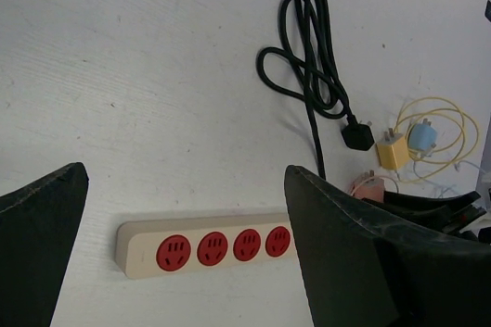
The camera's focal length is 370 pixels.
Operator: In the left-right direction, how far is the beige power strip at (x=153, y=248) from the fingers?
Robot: left by 3.6 cm
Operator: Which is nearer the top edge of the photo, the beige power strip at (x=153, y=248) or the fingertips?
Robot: the fingertips
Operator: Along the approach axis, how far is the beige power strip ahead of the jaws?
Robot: approximately 5.0 cm
